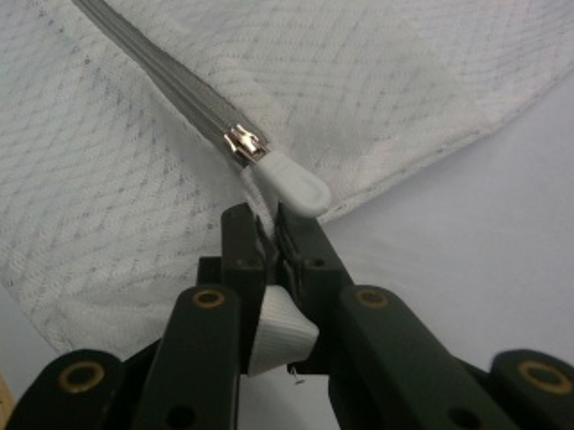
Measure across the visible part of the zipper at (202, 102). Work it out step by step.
True span ≈ 1.1 cm
Edge pixels: (188, 119), (213, 90)
Span in the image = √((213 - 188)² + (119 - 90)²) = 38 px
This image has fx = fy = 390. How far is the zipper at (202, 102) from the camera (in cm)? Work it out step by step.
Depth = focal length · true span / span in the image = 390 · 1.1 / 38 = 11.3 cm
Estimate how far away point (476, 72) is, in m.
0.157
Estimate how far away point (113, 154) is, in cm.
12.7
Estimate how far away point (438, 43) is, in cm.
16.4
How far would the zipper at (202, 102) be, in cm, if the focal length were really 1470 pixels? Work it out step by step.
Depth = focal length · true span / span in the image = 1470 · 1.1 / 38 = 42.6 cm
